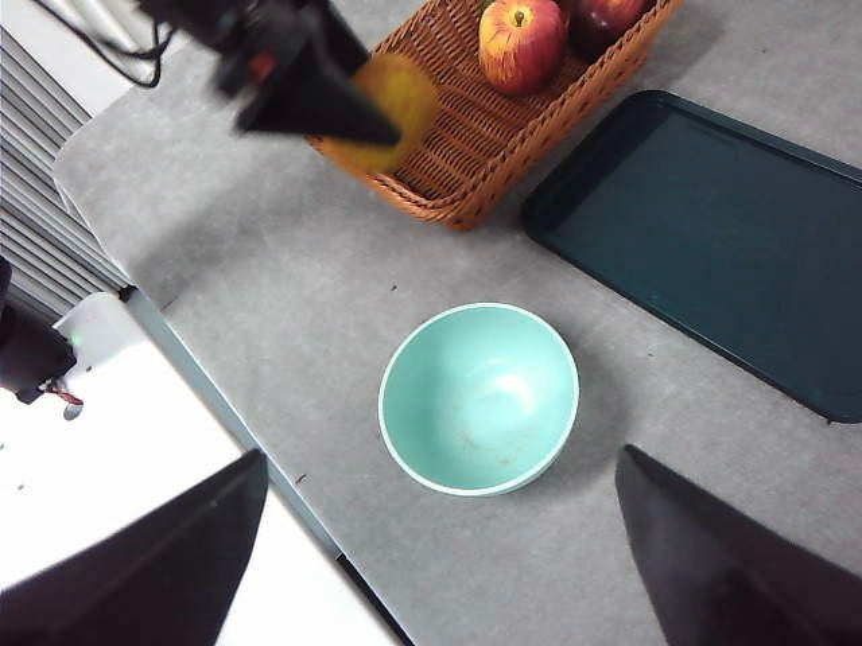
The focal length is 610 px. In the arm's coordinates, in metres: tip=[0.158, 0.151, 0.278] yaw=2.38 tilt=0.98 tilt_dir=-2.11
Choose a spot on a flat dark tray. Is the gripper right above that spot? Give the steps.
Flat dark tray: at (713, 242)
Going straight down, the gripper lands at: (587, 625)
Error right in the image ≈ 0.113 m
Error up in the image ≈ 0.229 m
Image right, in the arm's axes = (cos(yaw), sin(yaw)) = (cos(2.38), sin(2.38)) = (-0.724, 0.690)
Image up, in the arm's axes = (-sin(yaw), cos(yaw)) = (-0.690, -0.724)
Move = error right * image right + error up * image up = 0.113 * (-0.724, 0.690) + 0.229 * (-0.690, -0.724) = (-0.240, -0.088) m
New position = tip + move = (0.158, 0.151) + (-0.240, -0.088) = (-0.082, 0.063) m
Length of the move = sqrt((-0.240)^2 + (-0.088)^2) = 0.256 m
Lined up (within 0.02 m)? 0.256 >= 0.02, so no
